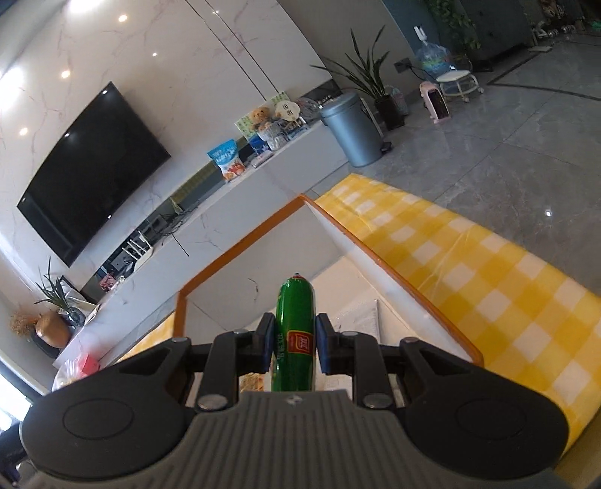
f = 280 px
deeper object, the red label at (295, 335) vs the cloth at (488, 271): cloth
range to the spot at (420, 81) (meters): 1.74
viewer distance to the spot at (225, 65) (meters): 1.43
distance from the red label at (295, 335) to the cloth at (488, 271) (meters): 0.23
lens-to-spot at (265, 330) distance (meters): 0.11
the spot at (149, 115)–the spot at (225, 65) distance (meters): 0.57
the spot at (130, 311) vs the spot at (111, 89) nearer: spot at (111, 89)
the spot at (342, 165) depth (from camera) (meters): 1.65
